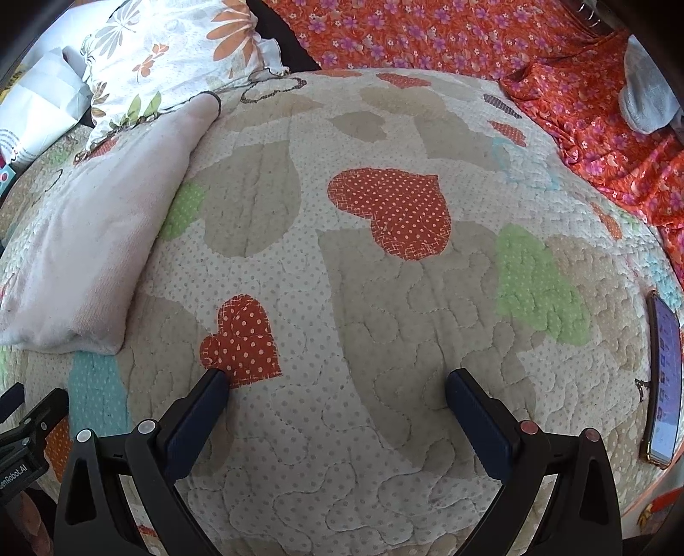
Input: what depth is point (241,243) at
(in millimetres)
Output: 147 mm
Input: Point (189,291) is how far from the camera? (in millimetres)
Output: 129 mm
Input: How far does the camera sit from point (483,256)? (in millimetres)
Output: 141 mm
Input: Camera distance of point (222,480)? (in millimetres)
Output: 82 mm
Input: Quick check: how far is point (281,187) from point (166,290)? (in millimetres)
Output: 104 mm
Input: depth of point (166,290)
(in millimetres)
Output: 129 mm
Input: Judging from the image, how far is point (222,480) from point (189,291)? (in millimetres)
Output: 98 mm
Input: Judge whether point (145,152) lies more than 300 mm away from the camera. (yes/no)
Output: No
